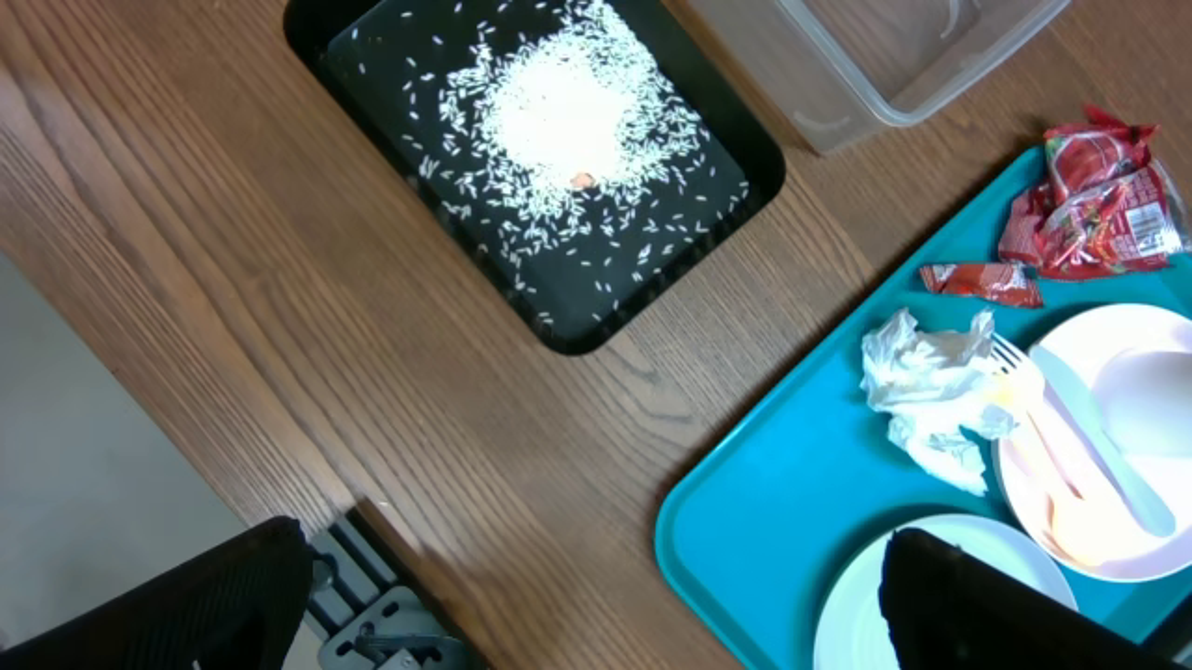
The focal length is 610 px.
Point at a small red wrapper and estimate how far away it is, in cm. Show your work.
Pixel: (995, 281)
Opposite edges: (920, 269), (1038, 289)
Size in the image = √((1038 − 920)² + (289 − 269)²) = 120 px
Real size ≈ 8.0 cm
Distance from the camera = focal length × real size / size in the image = 610 × 8.0 / 120 = 40.7 cm
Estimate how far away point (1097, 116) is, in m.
0.381
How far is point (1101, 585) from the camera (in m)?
0.419
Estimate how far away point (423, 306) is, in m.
0.388
